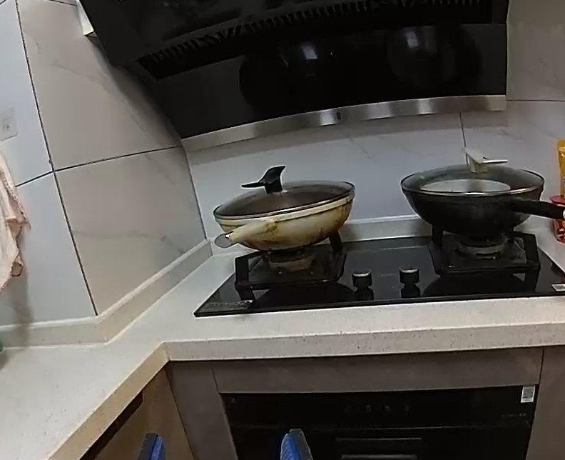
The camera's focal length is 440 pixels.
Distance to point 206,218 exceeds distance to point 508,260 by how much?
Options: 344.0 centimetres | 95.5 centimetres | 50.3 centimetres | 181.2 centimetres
50.3 centimetres
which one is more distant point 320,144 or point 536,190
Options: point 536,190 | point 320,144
point 320,144
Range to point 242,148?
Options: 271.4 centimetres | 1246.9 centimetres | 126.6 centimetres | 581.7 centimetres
126.6 centimetres
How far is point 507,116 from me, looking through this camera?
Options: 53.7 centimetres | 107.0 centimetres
107.0 centimetres
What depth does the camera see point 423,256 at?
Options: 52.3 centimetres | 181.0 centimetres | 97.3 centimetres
97.3 centimetres
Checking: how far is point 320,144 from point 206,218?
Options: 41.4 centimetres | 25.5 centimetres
41.4 centimetres
